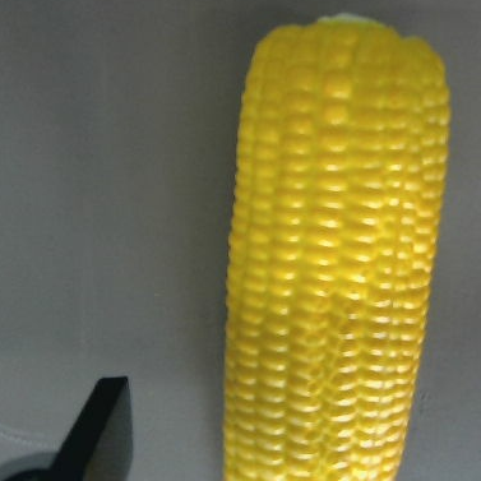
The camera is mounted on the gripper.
From the fingertips, the distance to the corn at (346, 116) comes to 79 millimeters.
